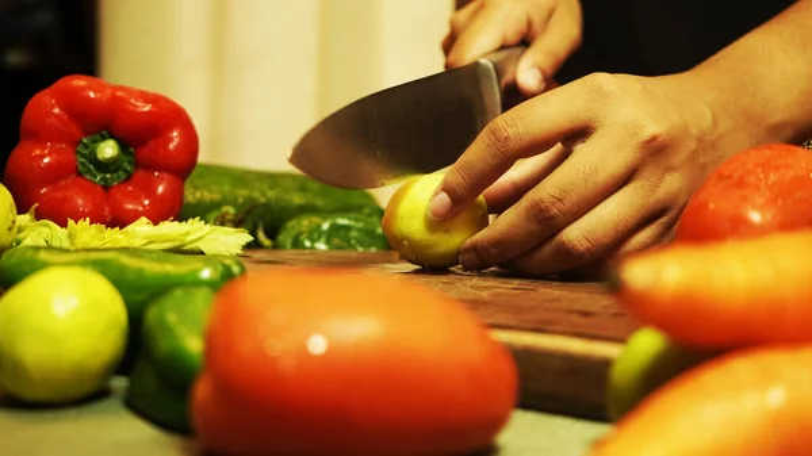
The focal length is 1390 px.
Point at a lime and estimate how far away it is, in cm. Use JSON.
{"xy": [647, 368], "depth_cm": 53.5}
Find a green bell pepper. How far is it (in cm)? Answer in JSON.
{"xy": [169, 356], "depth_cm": 58.0}
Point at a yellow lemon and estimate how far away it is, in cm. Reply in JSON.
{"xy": [425, 229], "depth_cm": 86.3}
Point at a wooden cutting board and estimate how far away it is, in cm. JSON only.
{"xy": [517, 317], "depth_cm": 66.5}
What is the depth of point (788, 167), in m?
0.627
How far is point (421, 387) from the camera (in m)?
0.500
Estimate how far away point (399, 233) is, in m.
0.874
